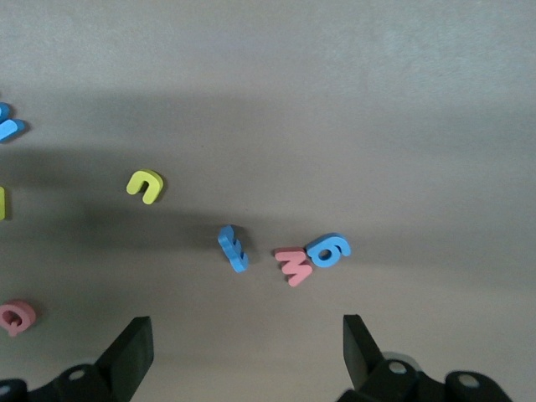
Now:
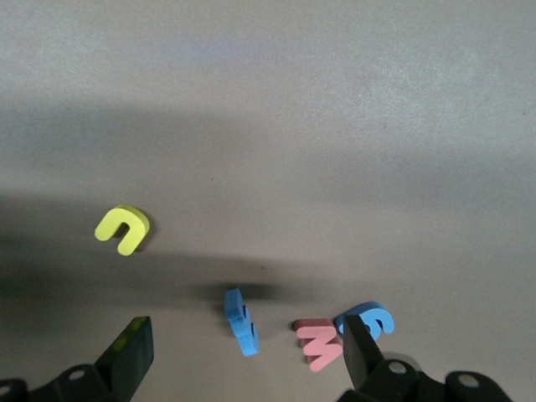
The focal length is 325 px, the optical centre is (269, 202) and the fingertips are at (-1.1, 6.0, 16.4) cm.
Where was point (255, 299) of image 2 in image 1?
[244, 232]
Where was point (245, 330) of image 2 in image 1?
[237, 257]
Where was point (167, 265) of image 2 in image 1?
[178, 210]
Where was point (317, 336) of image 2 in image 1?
[291, 259]
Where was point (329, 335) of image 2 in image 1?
[301, 258]
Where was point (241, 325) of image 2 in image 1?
[233, 253]
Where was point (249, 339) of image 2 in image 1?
[240, 264]
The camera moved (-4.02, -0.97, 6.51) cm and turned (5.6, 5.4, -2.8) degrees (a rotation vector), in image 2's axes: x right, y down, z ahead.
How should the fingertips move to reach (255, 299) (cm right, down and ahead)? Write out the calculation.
Same point in image 1: (244, 232)
Lens distortion: small
With the camera's turn undone = (244, 232) rotated by (-5.6, -5.4, 2.8) degrees = (210, 263)
Parallax in x = 210 - 255 = -45 px
Pixels from centre = 210 - 269 = -59 px
Depth = (focal length * move right - pixels from centre * move ahead) / parallax = (325 * (-4.02) - (-59) * 6.51) / (-45) = (-1306.5 - (-384.09)) / (-45) = -922.41 / (-45) = 20.5 cm
Right of the camera = (x - centre x) * depth / focal length = (255 - 269) * 20.5 / 325 = -0.9 cm
Down from the camera = (y - centre y) * depth / focal length = (299 - 202) * 20.5 / 325 = 6.1 cm
From the fingertips = (right, down, depth) - fingertips = (-0.9, 6.1, 20.5) - (-1.1, 6.0, 16.4) = (0.2, 0.1, 4.1) cm
Is that point where the fingertips would close? no
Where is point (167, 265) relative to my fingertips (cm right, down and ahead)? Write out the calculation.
Same point in image 1: (178, 210)
Lens distortion: small
With the camera's turn undone = (178, 210) rotated by (-5.6, -5.4, 2.8) degrees = (142, 237)
Parallax in y = 237 - 265 = -28 px
Pixels from centre = 237 - 202 = 35 px
Depth = (focal length * move down - pixels from centre * move ahead) / parallax = (325 * (-0.97) - 35 * 6.51) / (-28) = (-315.25 - 227.85) / (-28) = -543.1 / (-28) = 19.4 cm
Right of the camera = (x - centre x) * depth / focal length = (167 - 269) * 19.4 / 325 = -6.1 cm
Down from the camera = (y - centre y) * depth / focal length = (265 - 202) * 19.4 / 325 = 3.8 cm
From the fingertips = (right, down, depth) - fingertips = (-6.1, 3.8, 19.4) - (-1.1, 6.0, 16.4) = (-5.0, -2.2, 3.0) cm
Is that point where the fingertips would close? no
